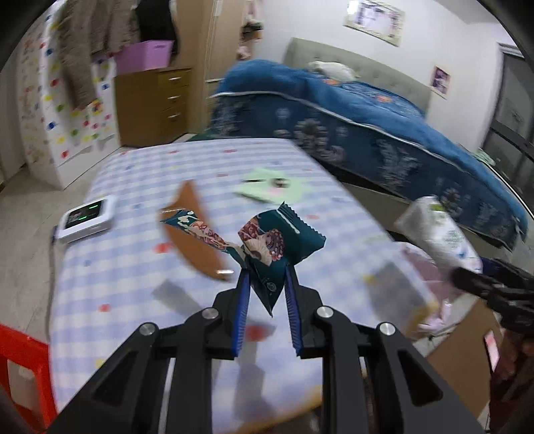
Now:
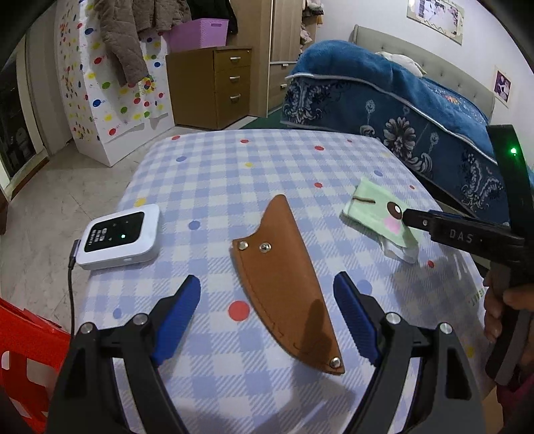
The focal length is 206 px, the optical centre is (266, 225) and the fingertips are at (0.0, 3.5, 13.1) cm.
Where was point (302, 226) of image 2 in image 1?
[207, 200]
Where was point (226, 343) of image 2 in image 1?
[154, 266]
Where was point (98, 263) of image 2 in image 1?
[74, 234]
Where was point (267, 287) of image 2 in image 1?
[178, 232]
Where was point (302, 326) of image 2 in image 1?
[199, 251]
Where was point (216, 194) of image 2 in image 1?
[152, 187]
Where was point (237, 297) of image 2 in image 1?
[161, 241]
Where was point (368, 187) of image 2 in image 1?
[260, 172]
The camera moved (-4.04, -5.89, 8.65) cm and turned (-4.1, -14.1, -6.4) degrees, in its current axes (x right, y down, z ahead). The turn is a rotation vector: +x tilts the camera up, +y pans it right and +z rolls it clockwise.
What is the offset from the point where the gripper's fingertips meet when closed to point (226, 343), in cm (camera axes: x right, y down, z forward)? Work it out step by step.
Same point in image 1: (154, 266)
Lens distortion: too large to triangulate
Depth by eye ≈ 11.6 cm
Right of the camera ≈ -2.6 cm
Down from the camera ≈ 7.6 cm
From the fingertips = (right, down, depth) − fingertips = (-2.6, 7.6, 11.6) − (0.0, 3.5, 13.1) = (-2.6, 4.1, -1.5) cm
Between the fingers? no
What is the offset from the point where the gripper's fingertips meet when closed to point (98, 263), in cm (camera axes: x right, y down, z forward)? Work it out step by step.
Same point in image 1: (74, 234)
Lens distortion: too large to triangulate
Depth by eye ≈ 13.2 cm
Right of the camera ≈ -14.5 cm
Down from the camera ≈ 3.3 cm
From the fingertips = (right, down, depth) − fingertips = (-14.5, 3.3, 13.2) − (0.0, 3.5, 13.1) = (-14.5, -0.2, 0.1) cm
Between the fingers? no
